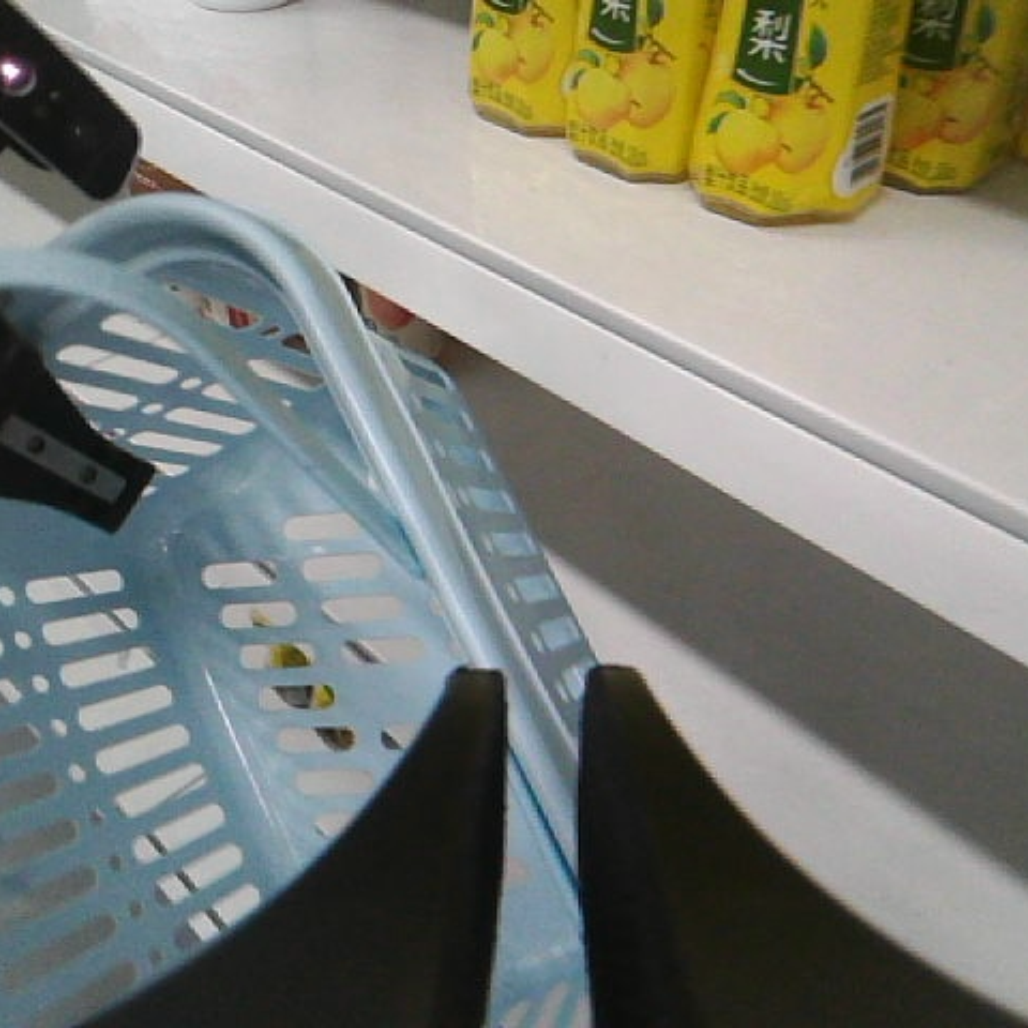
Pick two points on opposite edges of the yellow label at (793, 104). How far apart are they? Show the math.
Real size ~ 6.4 cm
Endpoints: (705, 91), (889, 120)
Apparent size = sqrt((889 - 705)**2 + (120 - 91)**2) = 186 px
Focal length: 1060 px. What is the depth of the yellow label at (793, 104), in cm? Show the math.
Distance = focal length * real size / apparent size = 1060 * 6.4 / 186 = 36.5 cm
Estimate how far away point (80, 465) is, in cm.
27.8
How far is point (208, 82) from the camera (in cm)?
47.7
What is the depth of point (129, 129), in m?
0.268
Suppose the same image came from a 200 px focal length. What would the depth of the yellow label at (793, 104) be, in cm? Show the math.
Distance = focal length * real size / apparent size = 200 * 6.4 / 186 = 6.9 cm
